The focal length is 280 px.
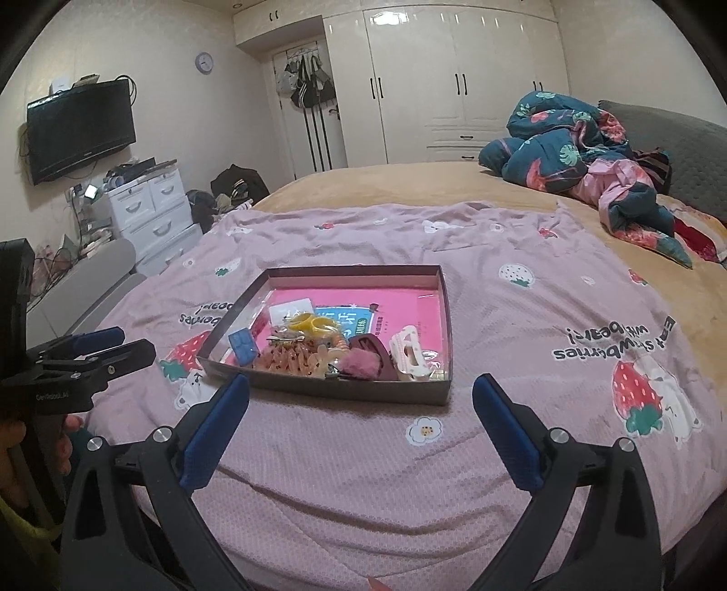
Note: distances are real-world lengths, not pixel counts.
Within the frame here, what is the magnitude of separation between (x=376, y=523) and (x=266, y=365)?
8.45 inches

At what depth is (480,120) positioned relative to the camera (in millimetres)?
2067

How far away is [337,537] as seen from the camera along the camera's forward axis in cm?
15.8

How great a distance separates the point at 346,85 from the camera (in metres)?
2.10

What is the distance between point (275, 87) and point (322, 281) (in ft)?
11.42

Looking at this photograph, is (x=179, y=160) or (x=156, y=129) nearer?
(x=156, y=129)

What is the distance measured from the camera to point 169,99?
1.34 m

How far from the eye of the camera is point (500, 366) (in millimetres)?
280

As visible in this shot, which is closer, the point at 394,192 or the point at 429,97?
the point at 394,192

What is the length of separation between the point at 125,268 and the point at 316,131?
2.77 metres

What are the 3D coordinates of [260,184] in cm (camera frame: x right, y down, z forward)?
(-89.2, -101.4, 221.4)

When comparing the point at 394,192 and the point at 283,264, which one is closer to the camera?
the point at 283,264

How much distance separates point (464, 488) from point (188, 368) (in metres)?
0.37

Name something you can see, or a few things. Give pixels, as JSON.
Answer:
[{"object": "dark red clip", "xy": [368, 343]}, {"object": "wall television", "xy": [80, 130]}]

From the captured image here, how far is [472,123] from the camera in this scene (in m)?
2.11

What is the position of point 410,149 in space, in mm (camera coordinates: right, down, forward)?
(478, -1450, 2396)

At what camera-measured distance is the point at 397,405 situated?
266mm

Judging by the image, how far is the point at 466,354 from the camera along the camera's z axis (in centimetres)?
30.7
